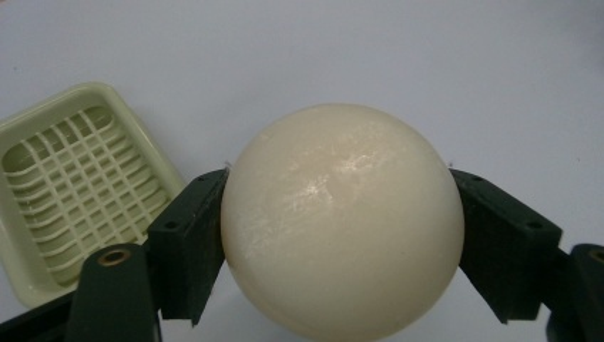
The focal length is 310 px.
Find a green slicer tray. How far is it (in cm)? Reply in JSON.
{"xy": [91, 181], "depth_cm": 18.0}
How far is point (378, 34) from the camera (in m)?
0.262
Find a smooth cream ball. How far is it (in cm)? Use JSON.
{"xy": [342, 214], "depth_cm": 7.3}
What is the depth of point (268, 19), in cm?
26.8
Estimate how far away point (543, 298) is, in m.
0.069
